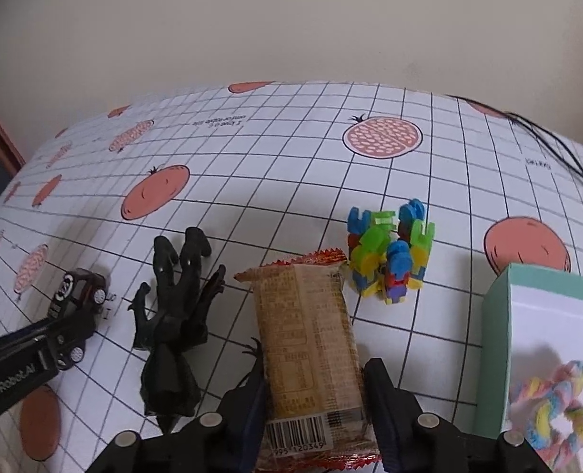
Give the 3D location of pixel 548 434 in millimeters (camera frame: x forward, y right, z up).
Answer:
(56, 95, -68)

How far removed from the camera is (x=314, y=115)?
26.3 cm

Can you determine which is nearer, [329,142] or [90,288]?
[90,288]

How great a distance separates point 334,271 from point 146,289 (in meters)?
0.109

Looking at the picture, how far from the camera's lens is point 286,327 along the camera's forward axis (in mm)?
106

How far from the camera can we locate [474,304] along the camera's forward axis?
0.413 feet

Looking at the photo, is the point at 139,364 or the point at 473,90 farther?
the point at 473,90

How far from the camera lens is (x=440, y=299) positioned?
13.2cm

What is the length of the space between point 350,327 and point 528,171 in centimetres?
21.0

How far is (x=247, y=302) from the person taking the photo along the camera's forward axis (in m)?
0.151

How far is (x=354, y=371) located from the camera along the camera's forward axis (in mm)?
94

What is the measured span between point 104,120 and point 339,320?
572 millimetres

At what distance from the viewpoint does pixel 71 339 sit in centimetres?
13.4

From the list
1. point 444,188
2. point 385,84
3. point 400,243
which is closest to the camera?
point 400,243

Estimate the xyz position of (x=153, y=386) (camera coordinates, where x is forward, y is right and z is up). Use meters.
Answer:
(0.103, -0.061, -0.060)

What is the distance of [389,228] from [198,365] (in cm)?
11.3

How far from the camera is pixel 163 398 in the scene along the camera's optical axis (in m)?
0.102
